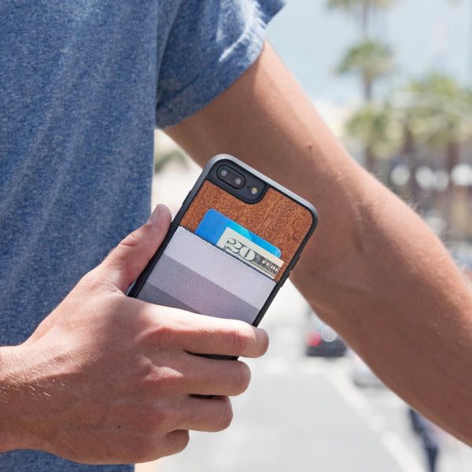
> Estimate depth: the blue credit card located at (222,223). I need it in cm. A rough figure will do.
74 cm
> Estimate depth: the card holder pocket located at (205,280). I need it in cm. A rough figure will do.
73 cm
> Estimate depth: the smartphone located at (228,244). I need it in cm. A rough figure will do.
74 cm
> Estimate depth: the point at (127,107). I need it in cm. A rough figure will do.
80 cm
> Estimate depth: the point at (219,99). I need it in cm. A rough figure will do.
84 cm
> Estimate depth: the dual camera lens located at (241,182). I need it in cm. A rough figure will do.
74 cm
